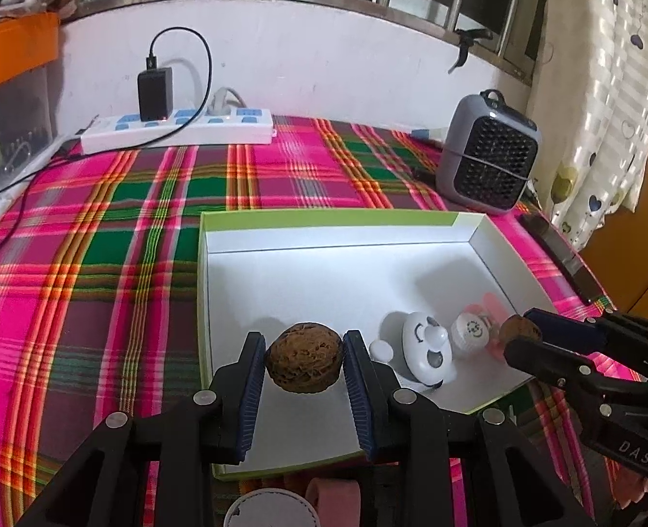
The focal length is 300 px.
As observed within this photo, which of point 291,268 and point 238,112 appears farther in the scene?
point 238,112

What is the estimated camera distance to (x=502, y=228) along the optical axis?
0.321 meters

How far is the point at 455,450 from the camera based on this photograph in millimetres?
65

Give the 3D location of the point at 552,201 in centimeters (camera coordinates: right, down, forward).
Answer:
(40.4, -10.7, 40.2)

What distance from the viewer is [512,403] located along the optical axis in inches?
6.17

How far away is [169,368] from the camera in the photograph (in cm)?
13.6

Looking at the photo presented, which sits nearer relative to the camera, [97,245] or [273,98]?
[97,245]

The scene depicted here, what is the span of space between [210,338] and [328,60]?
17.16 inches

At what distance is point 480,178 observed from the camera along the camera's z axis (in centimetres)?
29.5

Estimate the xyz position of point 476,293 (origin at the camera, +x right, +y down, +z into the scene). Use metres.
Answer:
(0.126, 0.025, 0.224)

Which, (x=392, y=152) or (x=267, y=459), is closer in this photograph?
(x=267, y=459)

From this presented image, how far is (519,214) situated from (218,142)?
1.404 feet

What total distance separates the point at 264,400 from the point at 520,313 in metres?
0.214

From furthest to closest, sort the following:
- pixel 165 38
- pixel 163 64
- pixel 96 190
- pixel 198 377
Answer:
1. pixel 163 64
2. pixel 165 38
3. pixel 96 190
4. pixel 198 377

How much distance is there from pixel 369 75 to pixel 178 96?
1.014ft

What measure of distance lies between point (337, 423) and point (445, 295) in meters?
0.129

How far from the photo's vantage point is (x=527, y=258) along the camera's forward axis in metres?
0.285

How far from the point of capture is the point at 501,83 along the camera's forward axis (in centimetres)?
45.4

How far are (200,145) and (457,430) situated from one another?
1.203 feet

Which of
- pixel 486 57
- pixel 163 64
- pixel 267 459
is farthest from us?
pixel 486 57

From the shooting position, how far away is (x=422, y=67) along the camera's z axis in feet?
1.380

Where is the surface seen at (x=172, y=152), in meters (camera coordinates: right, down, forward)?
(-0.175, -0.131, 0.300)

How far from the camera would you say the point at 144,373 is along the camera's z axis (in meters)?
0.129
